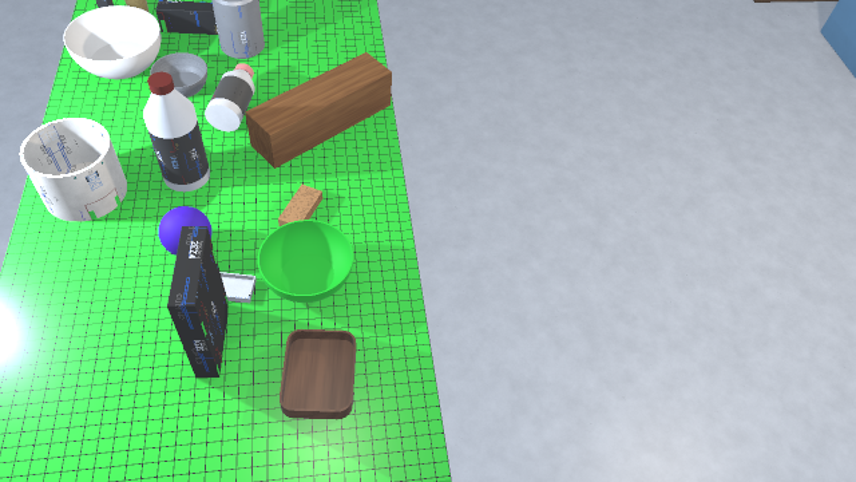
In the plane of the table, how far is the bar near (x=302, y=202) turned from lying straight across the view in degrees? 69
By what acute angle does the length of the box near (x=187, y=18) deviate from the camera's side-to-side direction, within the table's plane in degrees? 1
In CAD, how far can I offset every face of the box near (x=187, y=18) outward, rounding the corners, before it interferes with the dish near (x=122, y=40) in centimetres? 2.2
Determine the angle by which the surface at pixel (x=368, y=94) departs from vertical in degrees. 0
